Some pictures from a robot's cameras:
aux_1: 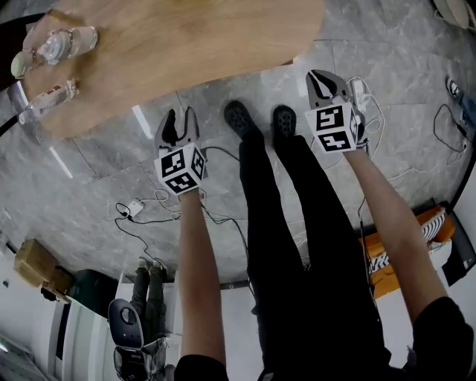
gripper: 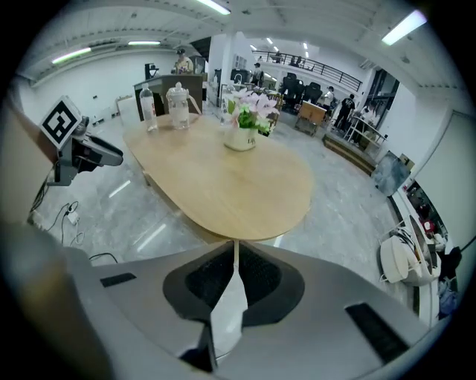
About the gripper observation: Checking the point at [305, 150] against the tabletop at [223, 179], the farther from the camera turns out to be the point at [305, 150].
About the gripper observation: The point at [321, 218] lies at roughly 78.4 cm from the camera.
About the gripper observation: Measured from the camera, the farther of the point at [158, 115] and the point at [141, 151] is the point at [158, 115].
